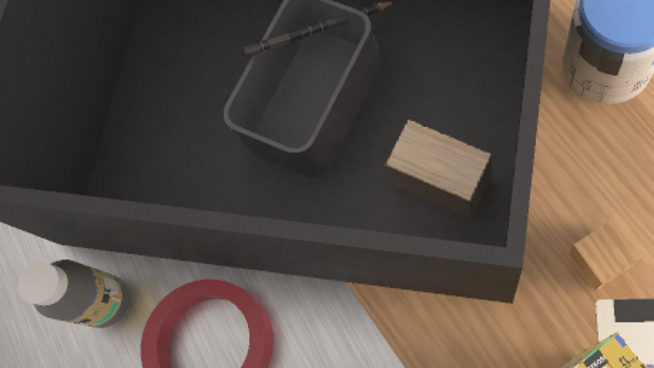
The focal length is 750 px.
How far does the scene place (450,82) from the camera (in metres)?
0.678

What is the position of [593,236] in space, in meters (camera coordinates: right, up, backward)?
(0.212, -0.042, -0.580)

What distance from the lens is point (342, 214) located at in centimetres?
66.3

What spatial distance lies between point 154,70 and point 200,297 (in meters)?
0.226

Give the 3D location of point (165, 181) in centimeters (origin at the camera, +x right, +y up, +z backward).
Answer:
(-14.1, 0.2, -70.4)

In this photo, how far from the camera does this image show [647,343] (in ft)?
1.916

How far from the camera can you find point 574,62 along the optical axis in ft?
2.006

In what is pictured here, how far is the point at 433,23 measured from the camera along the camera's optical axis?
698 mm

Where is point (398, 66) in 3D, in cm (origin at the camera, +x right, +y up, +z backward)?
(6.6, 10.9, -69.3)

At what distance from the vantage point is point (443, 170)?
59.6 cm

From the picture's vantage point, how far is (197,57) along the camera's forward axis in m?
0.735

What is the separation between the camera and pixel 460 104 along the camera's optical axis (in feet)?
2.198

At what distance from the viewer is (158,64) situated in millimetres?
740
